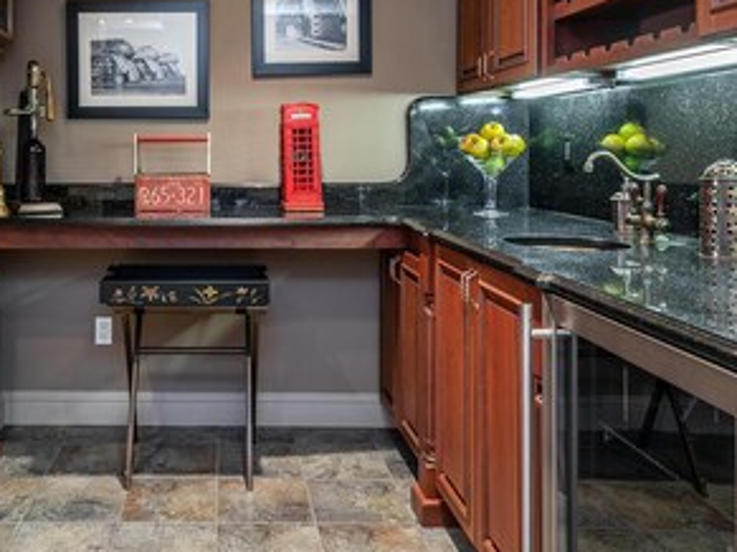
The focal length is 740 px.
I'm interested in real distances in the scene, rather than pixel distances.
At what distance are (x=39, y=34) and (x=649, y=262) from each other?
8.19 ft

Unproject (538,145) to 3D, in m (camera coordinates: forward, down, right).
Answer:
(3.34, -0.57, 0.70)

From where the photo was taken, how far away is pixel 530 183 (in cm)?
342

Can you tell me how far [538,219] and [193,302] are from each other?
1340 mm

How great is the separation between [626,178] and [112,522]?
1.97 m

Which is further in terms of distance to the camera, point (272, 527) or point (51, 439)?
point (51, 439)

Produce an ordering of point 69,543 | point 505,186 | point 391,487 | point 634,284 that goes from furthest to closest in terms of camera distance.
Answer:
1. point 505,186
2. point 391,487
3. point 69,543
4. point 634,284

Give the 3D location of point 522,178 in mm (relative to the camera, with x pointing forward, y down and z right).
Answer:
(3447, -446, 650)

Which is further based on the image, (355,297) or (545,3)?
(355,297)

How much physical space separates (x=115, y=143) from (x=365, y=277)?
1.25 metres

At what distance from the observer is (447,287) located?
7.55ft

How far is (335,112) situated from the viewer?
3253 millimetres

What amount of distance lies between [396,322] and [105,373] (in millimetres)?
1277

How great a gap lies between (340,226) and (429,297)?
0.46 m

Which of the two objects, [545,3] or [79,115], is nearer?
[545,3]

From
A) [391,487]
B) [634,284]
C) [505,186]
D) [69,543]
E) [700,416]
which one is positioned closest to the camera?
[700,416]

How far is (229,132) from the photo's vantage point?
317 cm

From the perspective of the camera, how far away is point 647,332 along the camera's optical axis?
1279mm

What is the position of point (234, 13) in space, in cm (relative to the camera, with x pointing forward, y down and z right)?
(309, -115, -58)

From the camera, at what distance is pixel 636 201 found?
2.40 meters

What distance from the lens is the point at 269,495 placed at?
270 cm

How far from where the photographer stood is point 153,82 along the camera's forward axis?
120 inches

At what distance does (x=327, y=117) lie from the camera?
325 cm
